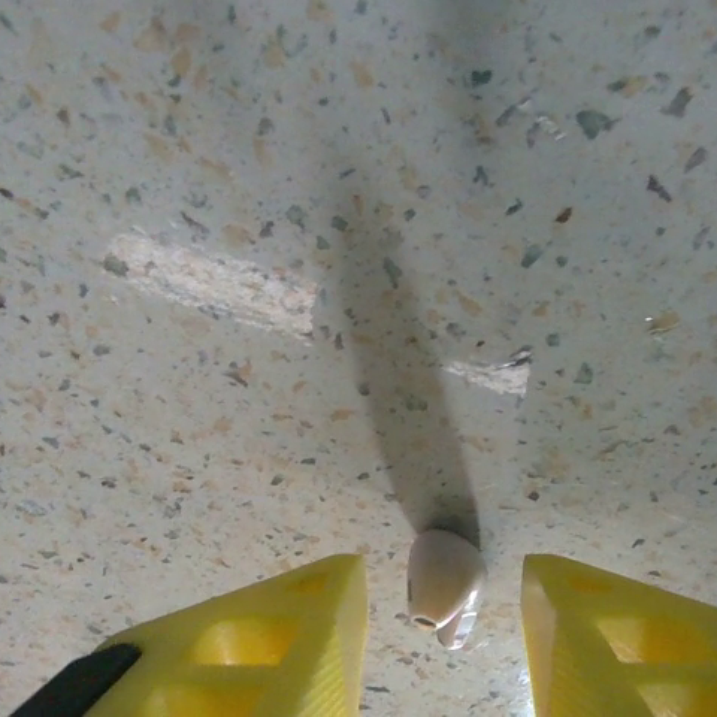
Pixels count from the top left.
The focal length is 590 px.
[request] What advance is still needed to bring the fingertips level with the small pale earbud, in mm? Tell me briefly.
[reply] The small pale earbud: 7 mm.
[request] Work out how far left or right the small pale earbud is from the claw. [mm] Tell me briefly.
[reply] About 1 mm right, I think.
